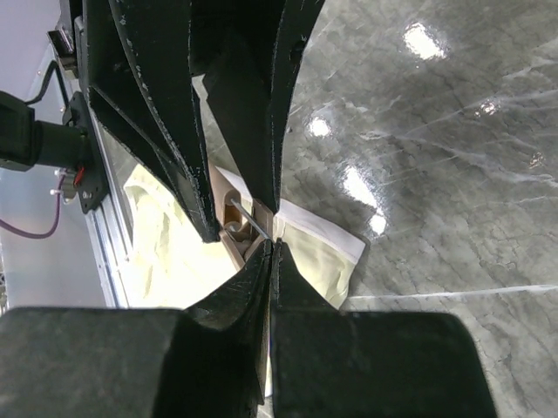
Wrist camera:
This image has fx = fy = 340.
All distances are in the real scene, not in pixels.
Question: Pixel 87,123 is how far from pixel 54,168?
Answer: 17.0 cm

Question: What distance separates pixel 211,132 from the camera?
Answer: 34.4 cm

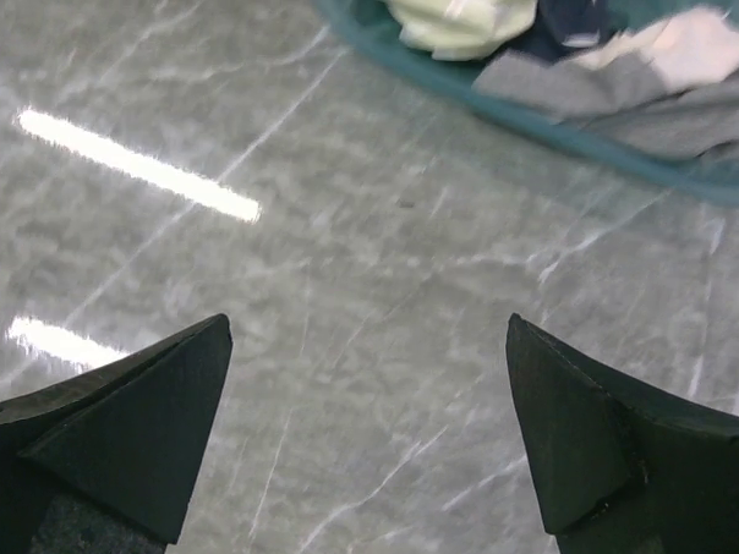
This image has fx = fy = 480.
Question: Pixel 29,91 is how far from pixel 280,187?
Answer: 17.7 cm

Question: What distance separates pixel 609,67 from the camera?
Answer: 29.7 cm

